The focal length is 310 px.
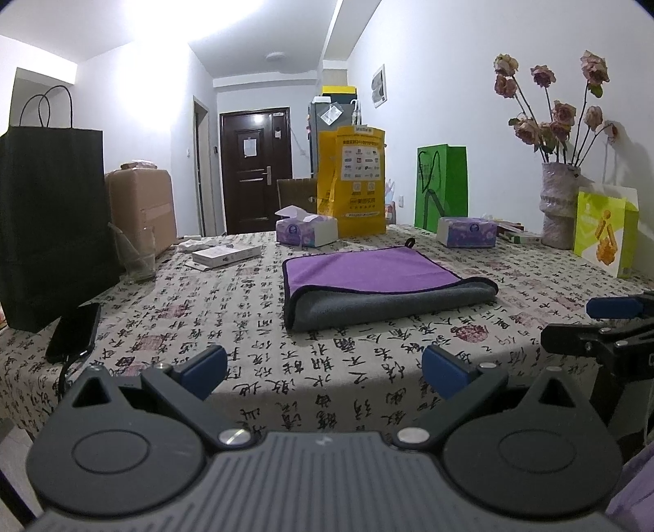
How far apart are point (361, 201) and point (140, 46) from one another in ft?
10.905

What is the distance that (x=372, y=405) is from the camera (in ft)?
0.838

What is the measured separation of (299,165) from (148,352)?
4.813 m

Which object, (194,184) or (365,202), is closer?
(365,202)

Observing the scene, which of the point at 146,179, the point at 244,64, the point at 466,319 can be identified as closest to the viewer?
the point at 466,319

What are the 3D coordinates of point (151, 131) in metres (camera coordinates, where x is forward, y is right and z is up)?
(2.486, -1.765, 1.429)

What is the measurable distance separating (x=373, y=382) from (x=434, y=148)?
797 mm

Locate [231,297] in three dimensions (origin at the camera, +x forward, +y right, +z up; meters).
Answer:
(0.449, -0.143, -0.038)

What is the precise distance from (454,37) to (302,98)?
3887 mm

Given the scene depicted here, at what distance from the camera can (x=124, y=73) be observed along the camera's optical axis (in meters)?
2.091

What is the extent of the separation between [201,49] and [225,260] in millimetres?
3810

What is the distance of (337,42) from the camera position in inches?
111.69

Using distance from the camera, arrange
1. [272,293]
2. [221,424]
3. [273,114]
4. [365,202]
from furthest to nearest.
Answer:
1. [273,114]
2. [365,202]
3. [272,293]
4. [221,424]

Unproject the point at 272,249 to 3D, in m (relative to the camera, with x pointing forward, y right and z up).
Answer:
(0.748, -0.131, 0.058)

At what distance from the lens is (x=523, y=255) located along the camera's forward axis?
24.16 inches

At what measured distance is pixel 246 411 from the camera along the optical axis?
0.793 ft

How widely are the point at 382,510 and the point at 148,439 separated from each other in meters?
0.049

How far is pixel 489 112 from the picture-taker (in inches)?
41.00

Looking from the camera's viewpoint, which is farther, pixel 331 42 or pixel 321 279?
pixel 331 42

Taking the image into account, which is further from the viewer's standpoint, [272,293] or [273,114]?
[273,114]

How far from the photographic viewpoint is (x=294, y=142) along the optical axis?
15.286 ft

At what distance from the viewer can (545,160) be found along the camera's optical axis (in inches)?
26.54

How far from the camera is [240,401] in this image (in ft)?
0.788
